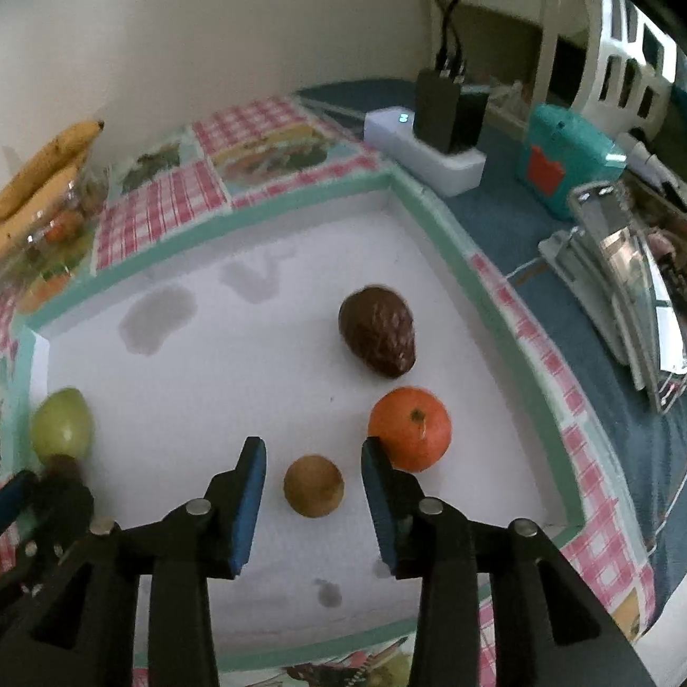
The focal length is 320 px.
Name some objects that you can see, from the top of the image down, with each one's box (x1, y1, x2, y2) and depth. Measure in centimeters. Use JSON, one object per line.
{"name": "white power strip", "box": [364, 107, 486, 197], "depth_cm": 22.5}
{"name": "white tray", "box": [30, 191, 569, 663], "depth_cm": 18.2}
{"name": "red fruit", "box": [44, 209, 85, 243], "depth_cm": 24.7}
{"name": "red fruit", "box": [368, 387, 451, 472], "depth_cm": 12.3}
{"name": "green lime", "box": [30, 387, 93, 463], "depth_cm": 14.0}
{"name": "brown ball", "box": [284, 454, 344, 518], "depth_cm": 12.5}

